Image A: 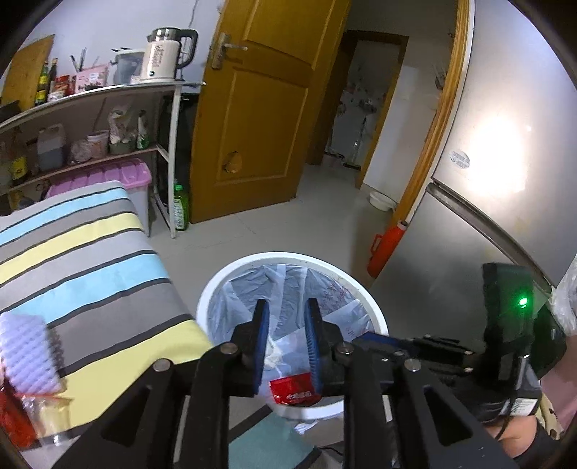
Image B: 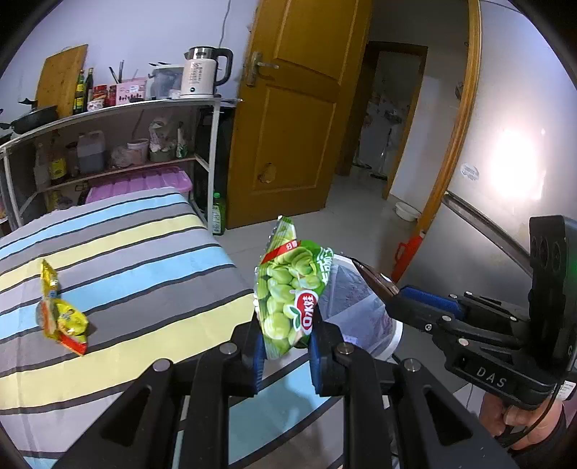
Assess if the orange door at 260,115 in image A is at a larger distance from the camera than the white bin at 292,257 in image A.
Yes.

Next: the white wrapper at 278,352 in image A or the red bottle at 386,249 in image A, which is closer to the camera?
The white wrapper, it seems.

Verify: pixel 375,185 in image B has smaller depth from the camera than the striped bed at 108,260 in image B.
No.

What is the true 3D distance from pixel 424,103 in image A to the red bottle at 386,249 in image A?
Around 67.2 in, point to point.

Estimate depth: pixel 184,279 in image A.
I'd say 33.1 in.

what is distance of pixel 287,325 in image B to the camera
3.4 in or so.

